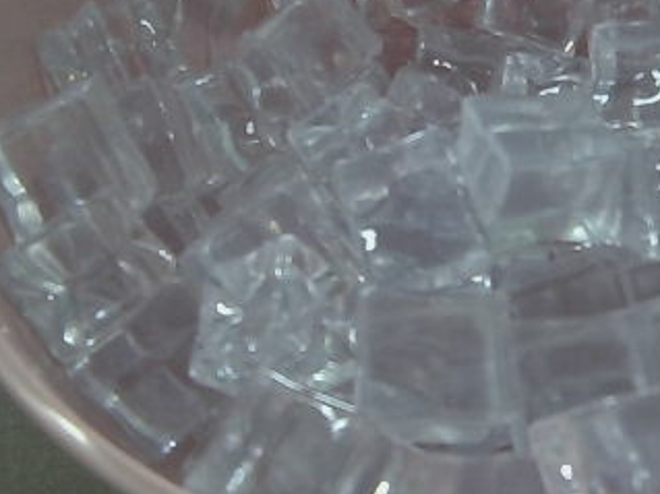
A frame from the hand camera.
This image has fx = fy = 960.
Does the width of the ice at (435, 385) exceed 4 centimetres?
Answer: No.
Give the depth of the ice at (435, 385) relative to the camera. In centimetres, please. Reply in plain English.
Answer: 14.4 centimetres from the camera.
